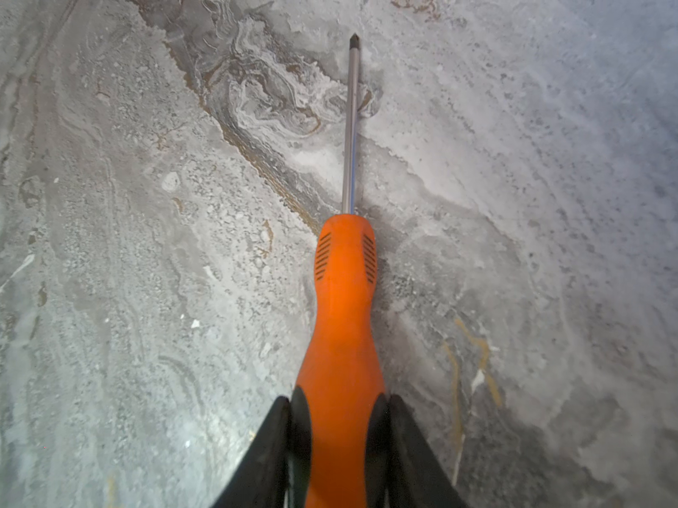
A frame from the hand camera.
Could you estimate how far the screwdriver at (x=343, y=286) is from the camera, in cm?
The estimated depth of the screwdriver at (x=343, y=286) from the camera is 9 centimetres.
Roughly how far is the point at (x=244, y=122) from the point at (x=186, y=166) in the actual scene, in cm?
The distance of the point at (x=244, y=122) from the point at (x=186, y=166) is about 4 centimetres.
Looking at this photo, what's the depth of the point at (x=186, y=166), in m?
The distance between the lens and the point at (x=186, y=166) is 0.14 metres.
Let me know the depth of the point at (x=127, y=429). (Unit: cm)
Looking through the camera, the point at (x=127, y=429) is about 11 centimetres away.
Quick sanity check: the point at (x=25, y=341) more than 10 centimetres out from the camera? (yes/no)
yes
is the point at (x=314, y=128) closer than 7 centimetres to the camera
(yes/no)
no
